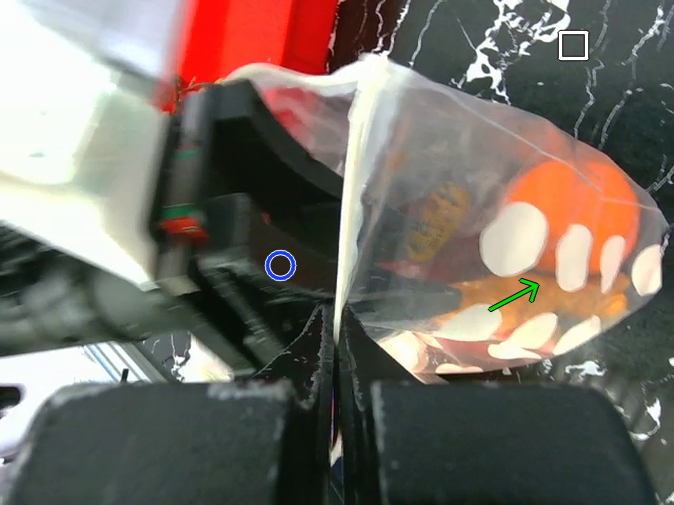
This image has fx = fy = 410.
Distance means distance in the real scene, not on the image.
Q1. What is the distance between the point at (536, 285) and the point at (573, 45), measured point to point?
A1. 7.8 inches

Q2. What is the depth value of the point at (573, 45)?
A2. 10.9 inches

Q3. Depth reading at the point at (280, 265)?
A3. 4.9 inches

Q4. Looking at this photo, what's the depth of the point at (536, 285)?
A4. 7.1 inches

